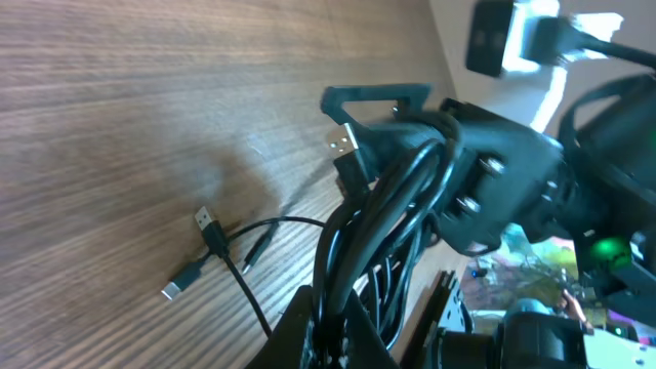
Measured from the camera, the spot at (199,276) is 20.7 cm away.
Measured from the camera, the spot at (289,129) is 29.9 cm away.
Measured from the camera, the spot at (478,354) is 35.9 cm away.
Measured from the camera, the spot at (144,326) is 17.8 cm away.
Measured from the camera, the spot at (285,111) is 29.9 cm away.
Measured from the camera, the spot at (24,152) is 15.2 cm away.
